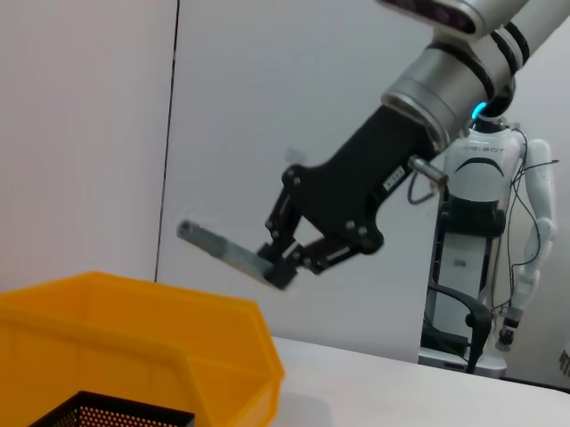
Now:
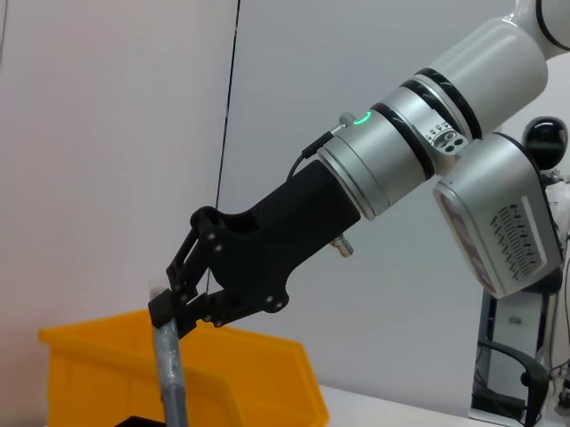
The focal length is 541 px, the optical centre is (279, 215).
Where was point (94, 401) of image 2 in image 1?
[42, 372]
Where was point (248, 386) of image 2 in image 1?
[204, 347]
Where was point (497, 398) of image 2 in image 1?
[441, 336]
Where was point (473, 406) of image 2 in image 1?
[420, 347]
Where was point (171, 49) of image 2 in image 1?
out of view
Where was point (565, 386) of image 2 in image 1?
[506, 323]
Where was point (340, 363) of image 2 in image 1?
[295, 315]
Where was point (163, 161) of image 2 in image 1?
[106, 114]
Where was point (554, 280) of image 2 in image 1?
[498, 224]
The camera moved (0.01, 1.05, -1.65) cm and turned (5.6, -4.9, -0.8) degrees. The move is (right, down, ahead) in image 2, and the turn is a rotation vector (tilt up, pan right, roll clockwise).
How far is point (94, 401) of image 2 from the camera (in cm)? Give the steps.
In image 1: (42, 372)
Lens distortion: small
Corrected for the turn = (42, 372) rotated by (-5.6, 4.9, 0.8) degrees = (86, 422)
Shift in y = 422 − 401 = 21 px
Pixels from centre = 422 − 215 = 207 px
Depth = (focal length × move down − pixels from centre × move ahead) ÷ shift = (541 × 1.05 − 207 × (-1.65)) ÷ 21 = (568.05 − (-341.55)) ÷ 21 = 909.6 ÷ 21 = 43.3 cm
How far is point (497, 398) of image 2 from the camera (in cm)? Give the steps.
In image 1: (441, 336)
Lens distortion: small
Corrected for the turn = (441, 336) rotated by (-5.6, 4.9, 0.8) degrees = (496, 400)
Shift in y = 400 − 398 = 2 px, too small to triangulate
Estimated depth ≈ 227.2 cm
